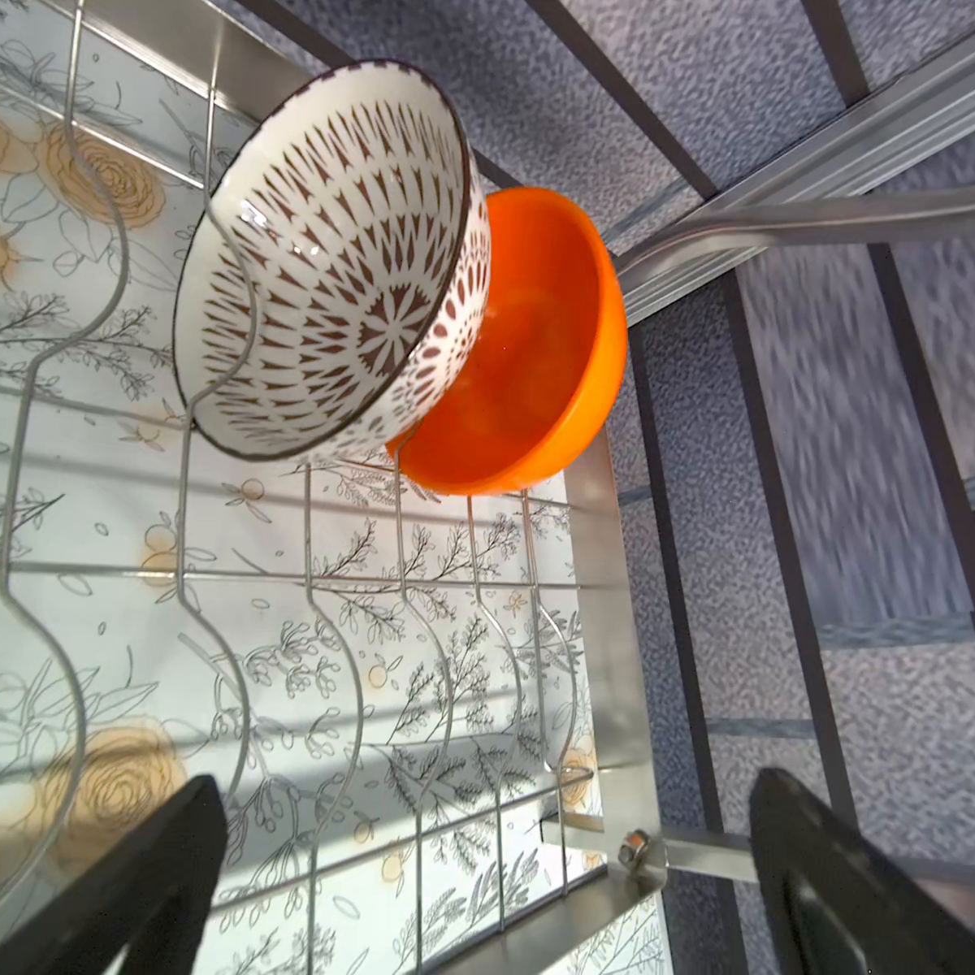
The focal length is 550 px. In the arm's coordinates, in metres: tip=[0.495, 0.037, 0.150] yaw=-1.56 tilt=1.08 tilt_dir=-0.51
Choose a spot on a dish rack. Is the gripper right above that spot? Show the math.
Dish rack: at (34, 607)
Going straight down, the gripper lands at: (218, 772)
Gap right in the image ~ -0.063 m
Gap up in the image ~ 0.043 m
Image right, in the arm's axes = (cos(yaw), sin(yaw)) = (cos(-1.56), sin(-1.56)) = (0.011, -1.000)
Image up, in the arm's axes = (-sin(yaw), cos(yaw)) = (1.000, 0.011)
Move = gap right * image right + gap up * image up = -0.063 * (0.011, -1.000) + 0.043 * (1.000, 0.011) = (0.042, 0.063) m
New position = tip + move = (0.495, 0.037) + (0.042, 0.063) = (0.537, 0.100) m
Distance to move = sqrt(0.042**2 + 0.063**2) = 0.076 m
Lined up (within 0.02 m)? 0.076 >= 0.02, so no
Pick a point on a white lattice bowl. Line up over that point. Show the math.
White lattice bowl: at (348, 201)
Going straight down, the gripper lands at: (218, 772)
Gap right in the image ~ -0.014 m, ignoring height (the point only appears right of the landing spot because of the viewpoint)
Gap up in the image ~ 0.177 m
Image right, in the arm's axes = (cos(yaw), sin(yaw)) = (cos(-1.56), sin(-1.56)) = (0.011, -1.000)
Image up, in the arm's axes = (-sin(yaw), cos(yaw)) = (1.000, 0.011)
Move = gap right * image right + gap up * image up = -0.014 * (0.011, -1.000) + 0.177 * (1.000, 0.011) = (0.177, 0.016) m
New position = tip + move = (0.495, 0.037) + (0.177, 0.016) = (0.672, 0.053) m
Distance to move = sqrt(0.177**2 + 0.016**2) = 0.178 m
Already lined up (within 0.02 m)? 0.178 >= 0.02, so no
